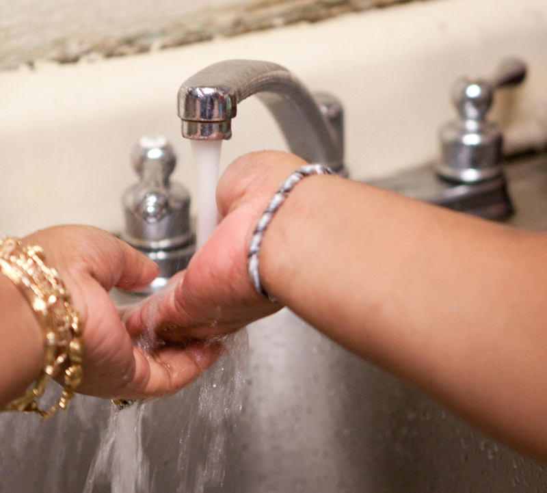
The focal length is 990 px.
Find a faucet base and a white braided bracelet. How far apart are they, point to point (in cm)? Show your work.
Faucet base: at (453, 193), depth ≈ 64.4 cm
White braided bracelet: at (270, 216), depth ≈ 42.2 cm
Offset in the image plane ≈ 12.0 cm
Depth offset = 64.4 − 42.2 = 22.2 cm
Total distance = √(offset in the image plane² + depth offset²) = √(12.0² + 22.2²) = 25.2 cm
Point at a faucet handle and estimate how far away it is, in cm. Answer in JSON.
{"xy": [158, 209], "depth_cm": 53.8}
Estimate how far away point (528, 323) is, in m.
0.358
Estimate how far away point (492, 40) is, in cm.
70.5
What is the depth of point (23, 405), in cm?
40.3
